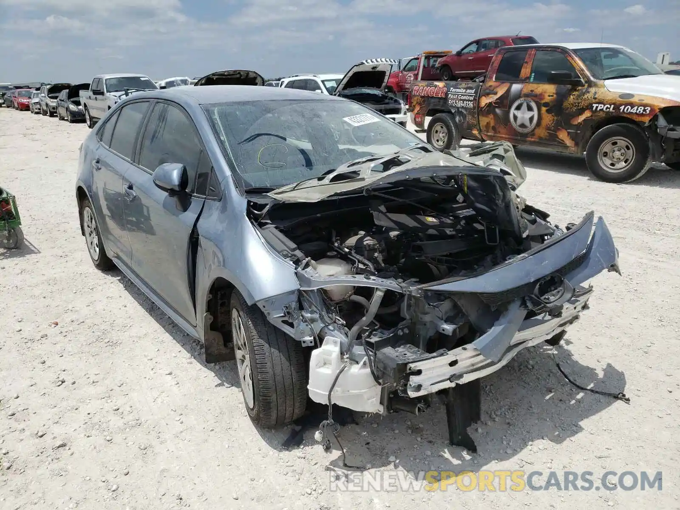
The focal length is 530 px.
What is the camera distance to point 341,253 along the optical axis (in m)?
2.91

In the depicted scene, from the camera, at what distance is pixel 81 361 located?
3.80 meters

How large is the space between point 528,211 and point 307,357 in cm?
189

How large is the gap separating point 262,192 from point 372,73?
10455 mm

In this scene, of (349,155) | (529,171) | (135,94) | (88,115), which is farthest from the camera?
(88,115)

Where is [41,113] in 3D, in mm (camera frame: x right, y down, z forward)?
(-17537, -8301, 30938)

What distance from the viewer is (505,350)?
98.4 inches

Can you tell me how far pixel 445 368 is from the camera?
235 cm

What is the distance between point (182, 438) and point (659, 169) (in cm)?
911

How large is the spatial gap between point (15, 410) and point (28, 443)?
392 mm

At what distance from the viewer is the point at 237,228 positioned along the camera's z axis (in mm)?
2881

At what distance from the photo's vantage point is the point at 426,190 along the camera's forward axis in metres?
3.42

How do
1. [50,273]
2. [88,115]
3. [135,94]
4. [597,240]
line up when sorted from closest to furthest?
[597,240], [135,94], [50,273], [88,115]

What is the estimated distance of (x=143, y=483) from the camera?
2666mm

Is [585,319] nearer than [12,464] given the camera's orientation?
No

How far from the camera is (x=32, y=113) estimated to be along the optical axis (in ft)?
105

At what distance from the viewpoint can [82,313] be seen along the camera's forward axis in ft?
15.0

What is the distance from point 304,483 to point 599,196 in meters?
6.60

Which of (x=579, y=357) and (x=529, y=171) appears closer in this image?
(x=579, y=357)

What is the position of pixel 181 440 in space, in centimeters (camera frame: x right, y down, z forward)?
(-89, 104, 296)

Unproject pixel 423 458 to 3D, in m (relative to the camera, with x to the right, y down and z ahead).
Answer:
(0.44, 1.06, 2.74)

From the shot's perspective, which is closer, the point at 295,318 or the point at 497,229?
the point at 295,318

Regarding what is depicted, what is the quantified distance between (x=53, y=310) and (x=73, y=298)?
0.26 meters
